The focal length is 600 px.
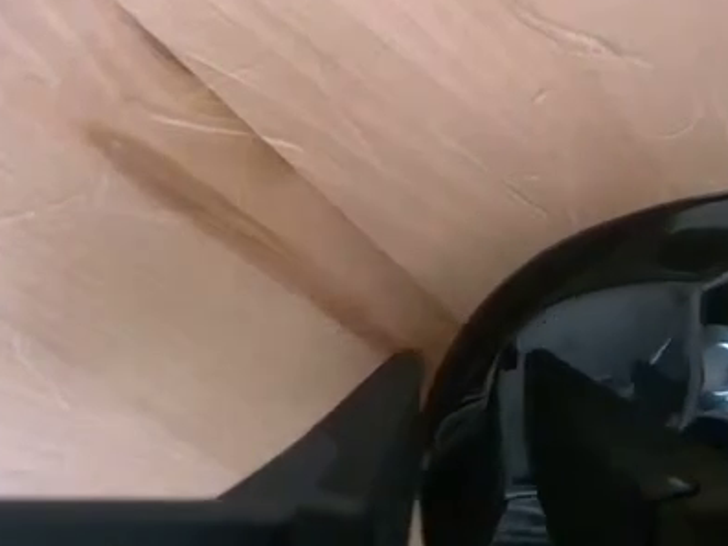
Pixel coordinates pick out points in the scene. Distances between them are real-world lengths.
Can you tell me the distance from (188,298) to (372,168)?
0.125 feet

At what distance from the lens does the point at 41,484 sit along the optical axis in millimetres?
109

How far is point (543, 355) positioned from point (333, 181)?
0.152ft

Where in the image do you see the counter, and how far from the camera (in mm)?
(116,160), 97 mm

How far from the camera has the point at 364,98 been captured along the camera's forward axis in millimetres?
100

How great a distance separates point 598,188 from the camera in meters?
0.112

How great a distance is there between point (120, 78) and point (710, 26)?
10.4cm

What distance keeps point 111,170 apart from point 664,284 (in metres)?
0.093

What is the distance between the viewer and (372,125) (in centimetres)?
10.2

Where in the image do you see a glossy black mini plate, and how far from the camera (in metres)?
(703, 339), 0.100 metres

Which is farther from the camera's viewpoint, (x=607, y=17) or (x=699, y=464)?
(x=607, y=17)

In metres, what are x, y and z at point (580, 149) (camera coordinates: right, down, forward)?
(0.041, -0.023, 0.109)

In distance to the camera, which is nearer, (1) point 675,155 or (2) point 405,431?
(2) point 405,431

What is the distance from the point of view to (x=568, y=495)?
0.090 metres

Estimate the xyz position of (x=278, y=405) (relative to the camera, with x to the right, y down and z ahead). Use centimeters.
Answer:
(-1.5, 2.4, 11.3)

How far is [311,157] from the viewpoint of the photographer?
101 millimetres

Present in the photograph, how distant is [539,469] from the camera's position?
97 millimetres

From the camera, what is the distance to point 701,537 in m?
0.054
